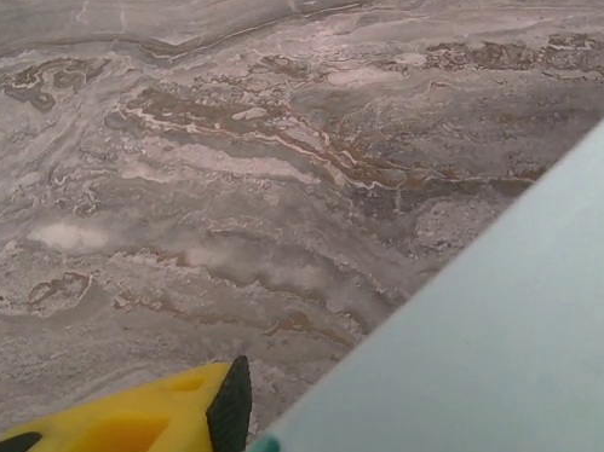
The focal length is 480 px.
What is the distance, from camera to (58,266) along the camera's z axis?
0.184 meters

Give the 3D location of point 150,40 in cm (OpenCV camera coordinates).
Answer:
(-9.0, -11.1, 28.3)

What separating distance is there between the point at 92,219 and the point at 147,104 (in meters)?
0.075

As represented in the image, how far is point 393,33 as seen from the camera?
0.884 feet

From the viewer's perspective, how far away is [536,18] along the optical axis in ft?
0.883

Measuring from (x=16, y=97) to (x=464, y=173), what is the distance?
0.763 ft

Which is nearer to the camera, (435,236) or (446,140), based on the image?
(435,236)

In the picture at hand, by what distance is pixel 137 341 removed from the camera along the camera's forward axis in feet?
0.531

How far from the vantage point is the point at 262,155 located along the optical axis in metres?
0.214

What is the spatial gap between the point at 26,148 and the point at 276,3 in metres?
0.172

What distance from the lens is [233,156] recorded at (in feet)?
0.703

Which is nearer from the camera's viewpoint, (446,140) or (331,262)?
(331,262)

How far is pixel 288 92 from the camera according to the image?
241 millimetres

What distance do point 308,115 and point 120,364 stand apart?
13.6 centimetres

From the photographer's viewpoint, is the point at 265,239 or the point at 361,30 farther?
the point at 361,30

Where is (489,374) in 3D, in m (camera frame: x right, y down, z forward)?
(0.024, 0.019, 0.061)

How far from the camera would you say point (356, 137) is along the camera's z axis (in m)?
0.217
